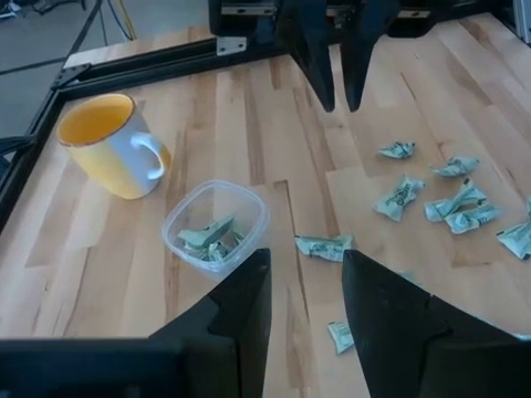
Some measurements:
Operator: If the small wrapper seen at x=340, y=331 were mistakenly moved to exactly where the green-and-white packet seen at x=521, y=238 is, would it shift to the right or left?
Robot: Right
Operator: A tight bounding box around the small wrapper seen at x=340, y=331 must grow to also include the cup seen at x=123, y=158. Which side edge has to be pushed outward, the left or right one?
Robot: Left
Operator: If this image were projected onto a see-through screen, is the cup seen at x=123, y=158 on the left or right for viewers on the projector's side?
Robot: Left
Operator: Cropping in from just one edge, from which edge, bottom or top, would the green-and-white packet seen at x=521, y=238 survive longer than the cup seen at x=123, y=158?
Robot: Top
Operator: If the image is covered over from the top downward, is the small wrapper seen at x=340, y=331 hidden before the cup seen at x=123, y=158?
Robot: No
